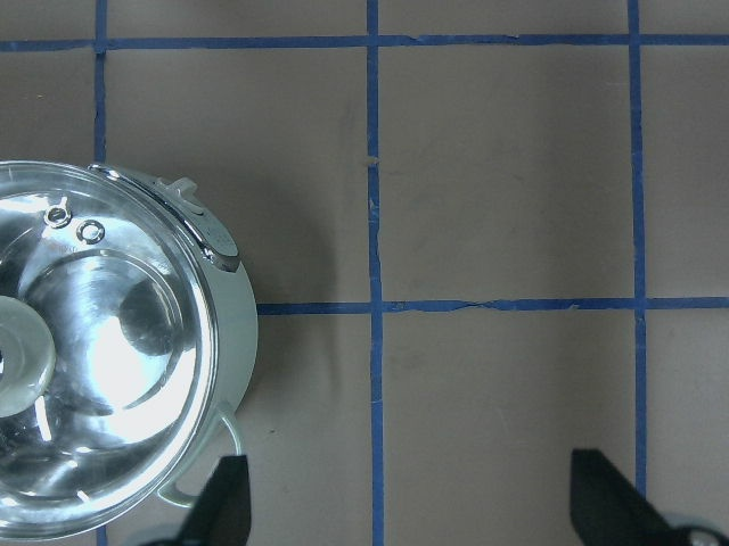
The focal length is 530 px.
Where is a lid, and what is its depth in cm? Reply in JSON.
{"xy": [127, 377], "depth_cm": 40.4}
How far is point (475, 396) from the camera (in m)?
0.472
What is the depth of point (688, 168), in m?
0.474
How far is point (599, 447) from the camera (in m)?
0.473
